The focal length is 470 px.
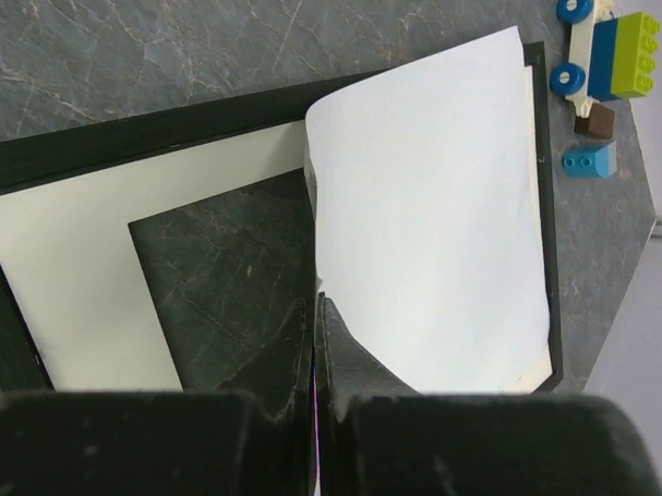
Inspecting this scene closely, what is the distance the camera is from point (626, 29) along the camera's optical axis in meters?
0.41

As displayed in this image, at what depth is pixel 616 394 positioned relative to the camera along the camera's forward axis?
585 millimetres

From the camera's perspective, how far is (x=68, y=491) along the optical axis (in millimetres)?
29

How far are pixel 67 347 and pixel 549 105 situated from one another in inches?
17.39

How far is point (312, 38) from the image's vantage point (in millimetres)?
268

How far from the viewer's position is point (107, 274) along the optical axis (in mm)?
204

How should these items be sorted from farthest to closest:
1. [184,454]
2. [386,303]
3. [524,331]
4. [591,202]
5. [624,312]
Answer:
[624,312]
[591,202]
[524,331]
[386,303]
[184,454]

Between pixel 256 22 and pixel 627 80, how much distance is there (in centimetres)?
33.4

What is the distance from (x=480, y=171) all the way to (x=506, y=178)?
0.04 metres

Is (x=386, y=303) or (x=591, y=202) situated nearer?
(x=386, y=303)

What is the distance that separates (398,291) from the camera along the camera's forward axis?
0.32 m

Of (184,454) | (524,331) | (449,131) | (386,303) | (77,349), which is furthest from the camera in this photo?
(524,331)

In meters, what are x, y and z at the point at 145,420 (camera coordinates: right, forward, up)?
(-0.013, 0.032, -0.012)

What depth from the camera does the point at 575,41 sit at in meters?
0.44

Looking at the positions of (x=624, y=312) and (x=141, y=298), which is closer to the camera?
(x=141, y=298)

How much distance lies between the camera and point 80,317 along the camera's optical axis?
198 millimetres

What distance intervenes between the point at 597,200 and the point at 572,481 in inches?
23.26

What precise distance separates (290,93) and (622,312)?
0.60m

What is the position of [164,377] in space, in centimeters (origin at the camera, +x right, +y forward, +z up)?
(-8.2, 22.9, -6.4)

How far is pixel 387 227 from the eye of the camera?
1.016 ft

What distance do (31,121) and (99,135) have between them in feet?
0.08

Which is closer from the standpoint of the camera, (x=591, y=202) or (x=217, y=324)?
(x=217, y=324)

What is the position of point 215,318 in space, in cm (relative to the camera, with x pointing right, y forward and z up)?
(-6.1, 24.7, -3.7)
